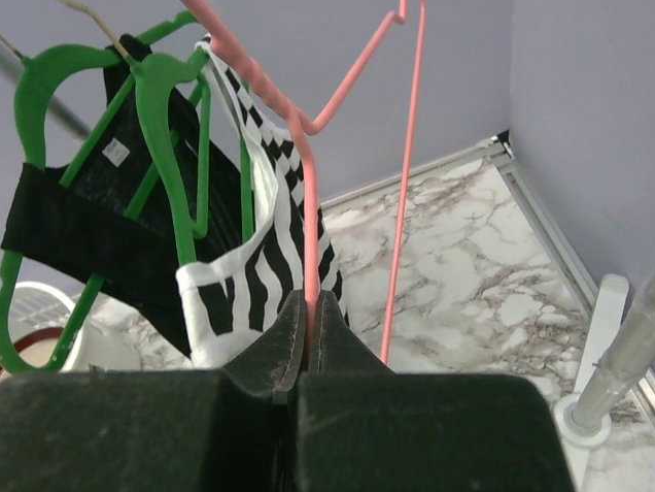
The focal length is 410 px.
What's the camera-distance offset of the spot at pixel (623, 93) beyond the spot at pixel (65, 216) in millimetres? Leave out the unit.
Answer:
71
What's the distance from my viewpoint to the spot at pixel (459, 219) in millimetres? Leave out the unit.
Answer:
648
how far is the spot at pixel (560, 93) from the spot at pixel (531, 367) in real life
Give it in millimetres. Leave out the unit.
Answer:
348
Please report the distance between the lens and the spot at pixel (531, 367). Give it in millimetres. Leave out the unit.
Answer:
506
